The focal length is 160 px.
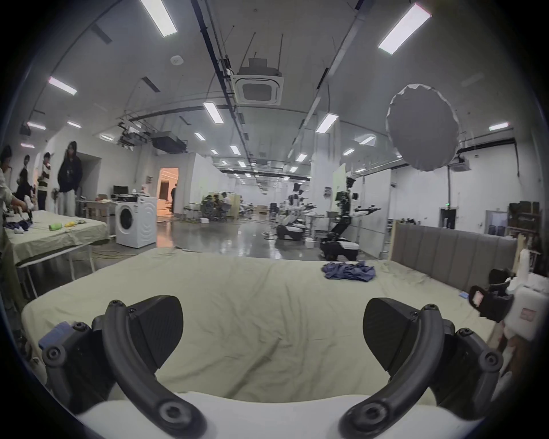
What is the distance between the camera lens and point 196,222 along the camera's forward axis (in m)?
5.880

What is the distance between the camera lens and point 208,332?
0.350 metres

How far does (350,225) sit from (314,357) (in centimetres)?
417.5

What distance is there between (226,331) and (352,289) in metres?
0.619

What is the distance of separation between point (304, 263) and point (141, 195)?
2.669 metres

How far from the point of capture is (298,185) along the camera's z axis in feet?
14.777

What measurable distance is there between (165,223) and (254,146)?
5756 millimetres

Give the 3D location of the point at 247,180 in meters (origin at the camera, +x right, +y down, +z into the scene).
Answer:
(-1.323, -1.960, 7.765)

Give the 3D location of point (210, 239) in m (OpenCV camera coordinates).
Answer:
(-1.487, 0.455, 3.550)

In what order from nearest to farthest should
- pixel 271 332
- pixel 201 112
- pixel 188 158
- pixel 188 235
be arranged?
pixel 271 332 → pixel 188 235 → pixel 201 112 → pixel 188 158

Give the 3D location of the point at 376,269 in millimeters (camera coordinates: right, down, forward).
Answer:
(728, 354, 975)

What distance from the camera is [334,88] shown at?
413.9cm

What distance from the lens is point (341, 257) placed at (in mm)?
2657

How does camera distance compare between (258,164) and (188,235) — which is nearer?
(188,235)

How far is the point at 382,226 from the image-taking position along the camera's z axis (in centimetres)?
267.9

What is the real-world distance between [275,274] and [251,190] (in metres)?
7.255

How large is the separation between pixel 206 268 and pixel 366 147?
9071 mm

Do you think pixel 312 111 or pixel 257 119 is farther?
pixel 257 119

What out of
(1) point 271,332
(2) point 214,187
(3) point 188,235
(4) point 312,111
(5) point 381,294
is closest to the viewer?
(1) point 271,332

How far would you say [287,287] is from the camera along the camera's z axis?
0.712m

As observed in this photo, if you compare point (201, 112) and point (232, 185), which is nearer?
point (201, 112)

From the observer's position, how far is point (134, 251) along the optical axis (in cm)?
187.0

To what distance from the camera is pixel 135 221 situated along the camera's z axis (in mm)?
1935
